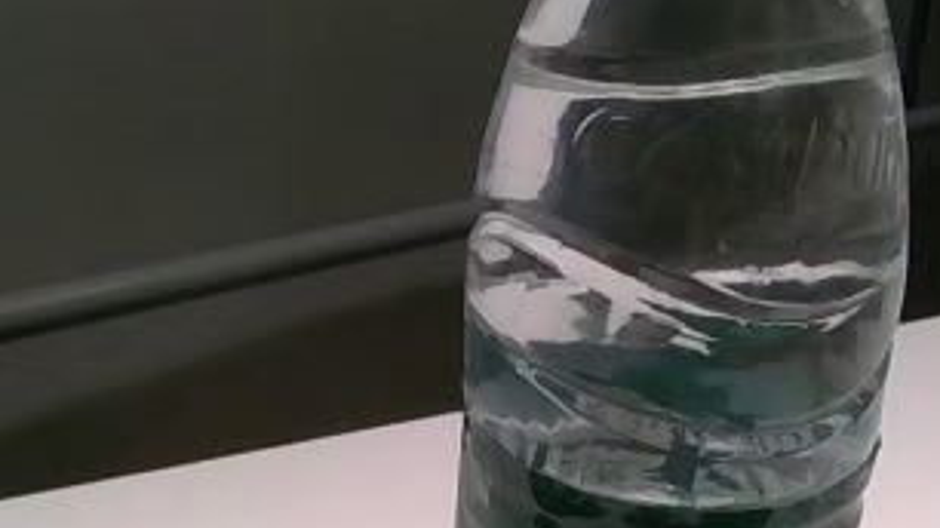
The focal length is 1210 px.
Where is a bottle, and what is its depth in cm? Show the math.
Location: (692, 308)
Edges: (473, 227), (903, 282)
Apparent size = sqrt((903 - 473)^2 + (282 - 227)^2) = 434 px
Real size: about 5.8 cm
Depth = focal length * real size / apparent size = 1210 * 5.8 / 434 = 16.2 cm
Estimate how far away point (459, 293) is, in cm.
104.8
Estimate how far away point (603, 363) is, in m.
0.154
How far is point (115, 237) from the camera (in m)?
0.839
